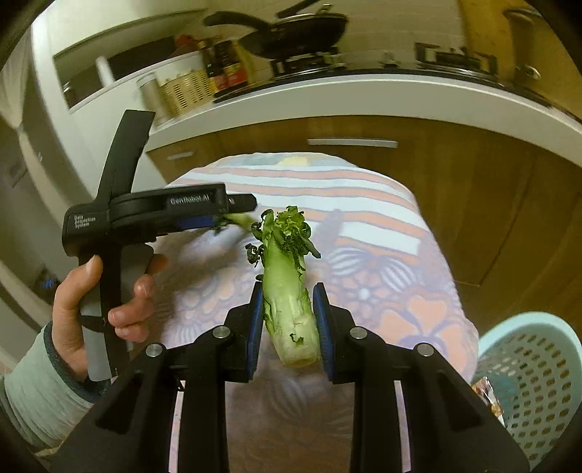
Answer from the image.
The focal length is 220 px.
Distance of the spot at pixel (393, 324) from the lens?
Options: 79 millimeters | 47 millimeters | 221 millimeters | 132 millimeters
132 millimeters
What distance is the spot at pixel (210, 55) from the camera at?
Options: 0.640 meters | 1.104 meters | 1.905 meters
0.640 meters
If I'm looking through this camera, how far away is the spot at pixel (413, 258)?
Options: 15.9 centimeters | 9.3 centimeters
15.9 centimeters
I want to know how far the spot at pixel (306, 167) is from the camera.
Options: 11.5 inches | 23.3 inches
11.5 inches
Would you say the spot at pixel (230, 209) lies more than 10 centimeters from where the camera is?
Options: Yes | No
Yes
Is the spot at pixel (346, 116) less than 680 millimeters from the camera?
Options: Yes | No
Yes
